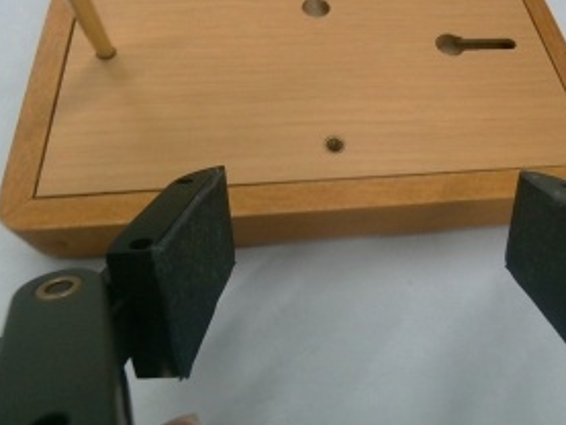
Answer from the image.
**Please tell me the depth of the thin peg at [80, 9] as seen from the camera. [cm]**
12.6 centimeters

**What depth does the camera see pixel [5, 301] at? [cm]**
12.6 centimeters

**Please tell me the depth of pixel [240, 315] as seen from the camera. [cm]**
12.1 centimeters

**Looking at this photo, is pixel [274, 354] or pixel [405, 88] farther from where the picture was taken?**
pixel [405, 88]

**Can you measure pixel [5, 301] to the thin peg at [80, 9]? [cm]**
8.1 centimeters

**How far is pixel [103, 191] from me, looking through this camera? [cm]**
12.1 centimeters

